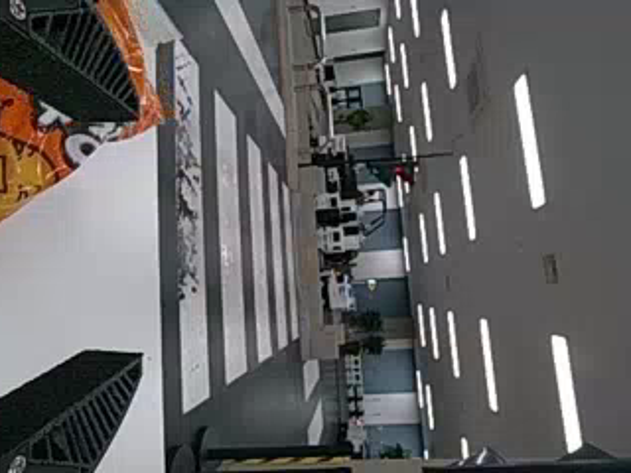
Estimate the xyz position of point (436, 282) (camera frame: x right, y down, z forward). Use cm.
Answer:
(267.9, 103.0, 962.1)

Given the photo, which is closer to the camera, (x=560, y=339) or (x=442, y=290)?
(x=560, y=339)

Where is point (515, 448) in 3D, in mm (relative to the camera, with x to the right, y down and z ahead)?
(2402, 2555, 5216)

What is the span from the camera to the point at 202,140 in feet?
9.712

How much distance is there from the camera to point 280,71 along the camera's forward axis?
681.7cm

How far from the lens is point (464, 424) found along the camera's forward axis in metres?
7.916

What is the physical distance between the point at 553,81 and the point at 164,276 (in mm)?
3370

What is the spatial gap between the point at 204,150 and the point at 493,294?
4283mm

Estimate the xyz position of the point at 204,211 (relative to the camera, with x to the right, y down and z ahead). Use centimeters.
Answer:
(-75.7, -16.7, 287.5)

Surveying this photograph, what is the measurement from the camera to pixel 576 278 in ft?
11.281

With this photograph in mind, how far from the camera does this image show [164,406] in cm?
210.3

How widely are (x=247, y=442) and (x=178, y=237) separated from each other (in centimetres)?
191.0

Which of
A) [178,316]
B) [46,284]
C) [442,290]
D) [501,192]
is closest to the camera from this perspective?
[46,284]

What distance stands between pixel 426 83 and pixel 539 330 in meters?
5.912

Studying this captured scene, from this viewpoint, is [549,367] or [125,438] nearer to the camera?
[125,438]

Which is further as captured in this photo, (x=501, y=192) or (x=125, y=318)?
(x=501, y=192)

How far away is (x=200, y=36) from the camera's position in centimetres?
308.2

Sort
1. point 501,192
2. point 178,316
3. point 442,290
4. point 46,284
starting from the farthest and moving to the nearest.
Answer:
point 442,290
point 501,192
point 178,316
point 46,284

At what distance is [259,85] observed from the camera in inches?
197.35

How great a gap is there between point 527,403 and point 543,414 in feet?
1.259

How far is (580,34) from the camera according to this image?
308.7cm

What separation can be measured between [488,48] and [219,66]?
3.313m

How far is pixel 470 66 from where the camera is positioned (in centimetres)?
576.2
